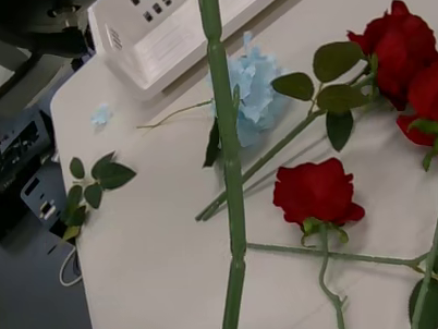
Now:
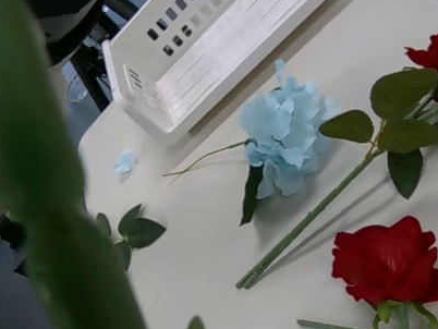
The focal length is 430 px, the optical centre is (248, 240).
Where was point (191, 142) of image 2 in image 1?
[164, 100]
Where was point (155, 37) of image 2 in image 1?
[136, 2]
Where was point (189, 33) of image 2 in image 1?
[168, 2]
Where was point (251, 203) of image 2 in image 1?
[213, 150]
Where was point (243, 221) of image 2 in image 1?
[205, 164]
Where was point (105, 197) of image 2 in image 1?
[80, 144]
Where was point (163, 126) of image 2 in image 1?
[139, 83]
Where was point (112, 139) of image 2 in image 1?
[88, 95]
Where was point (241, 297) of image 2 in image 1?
[198, 228]
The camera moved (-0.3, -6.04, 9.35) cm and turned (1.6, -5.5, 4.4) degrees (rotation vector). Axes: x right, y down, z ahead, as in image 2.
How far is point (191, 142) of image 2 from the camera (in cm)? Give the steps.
Match in image 1: (164, 100)
Lens distortion: small
Corrected for the turn = (164, 100) rotated by (-1.6, 5.5, -4.4) degrees = (197, 120)
Parallax in y = 120 - 142 = -22 px
Pixels from centre = 120 - 240 = -120 px
Depth = (focal length * move down - pixels from centre * move ahead) / parallax = (430 * (-6.04) - (-120) * 9.35) / (-22) = (-2597.2 - (-1122)) / (-22) = -1475.2 / (-22) = 67.1 cm
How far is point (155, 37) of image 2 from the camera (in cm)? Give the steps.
Match in image 1: (136, 2)
Lens distortion: small
Corrected for the turn = (136, 2) rotated by (-1.6, 5.5, -4.4) degrees = (164, 30)
Parallax in x = 164 - 155 = 9 px, too small to triangulate
Depth by eye ≈ 78.5 cm
